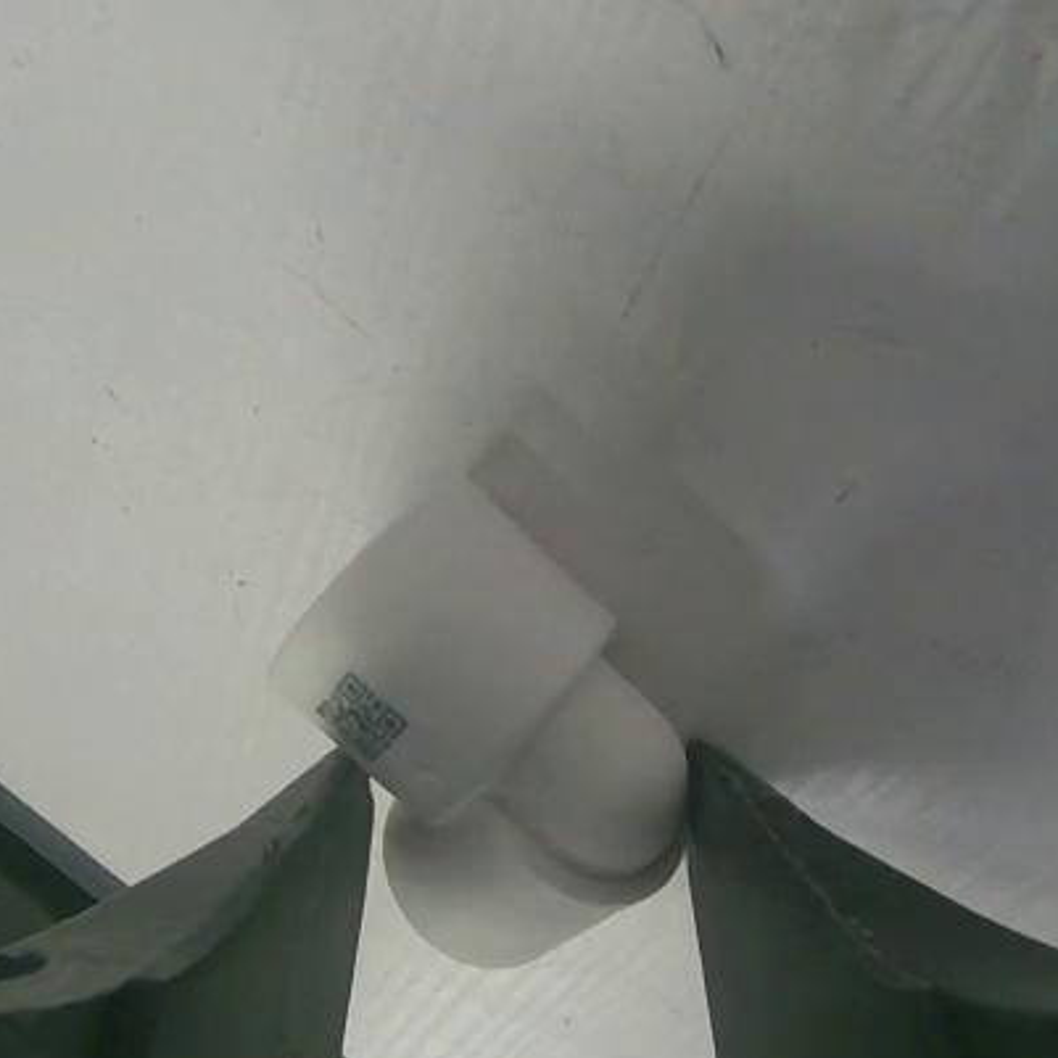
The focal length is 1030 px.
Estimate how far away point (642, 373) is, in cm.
12.5
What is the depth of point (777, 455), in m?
0.123
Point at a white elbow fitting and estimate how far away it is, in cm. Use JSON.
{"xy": [449, 666], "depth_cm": 12.5}
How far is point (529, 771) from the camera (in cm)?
13.1
